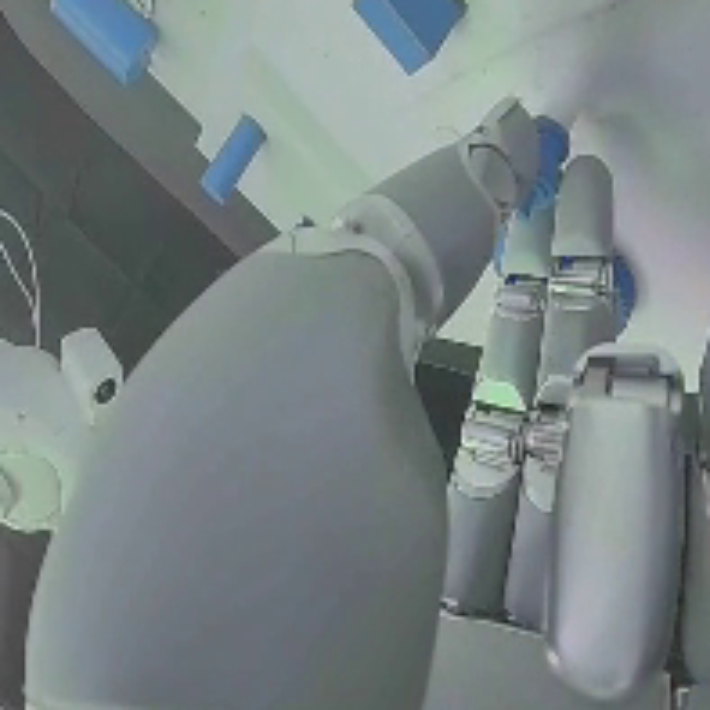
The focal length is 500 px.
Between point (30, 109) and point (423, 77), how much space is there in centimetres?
143.5

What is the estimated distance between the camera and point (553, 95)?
0.385 ft

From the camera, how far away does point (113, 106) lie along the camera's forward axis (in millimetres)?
578

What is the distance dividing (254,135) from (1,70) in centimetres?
133.9

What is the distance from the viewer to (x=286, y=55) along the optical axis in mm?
187

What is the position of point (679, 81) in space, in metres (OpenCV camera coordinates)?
(0.072, -0.049, 0.087)

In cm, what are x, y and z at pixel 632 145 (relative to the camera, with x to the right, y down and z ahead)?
(7.2, -4.4, 11.0)

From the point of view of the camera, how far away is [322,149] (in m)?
0.226

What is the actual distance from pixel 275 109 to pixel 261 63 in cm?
2.6

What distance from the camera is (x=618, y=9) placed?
8.6cm

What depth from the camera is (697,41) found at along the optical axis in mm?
77

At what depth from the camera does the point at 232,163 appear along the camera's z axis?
0.780ft

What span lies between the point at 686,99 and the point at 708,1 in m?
0.022

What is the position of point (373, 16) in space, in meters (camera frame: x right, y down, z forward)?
(0.003, -0.065, 0.107)

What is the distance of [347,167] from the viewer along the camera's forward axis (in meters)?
0.223

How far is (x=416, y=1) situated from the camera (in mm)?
103
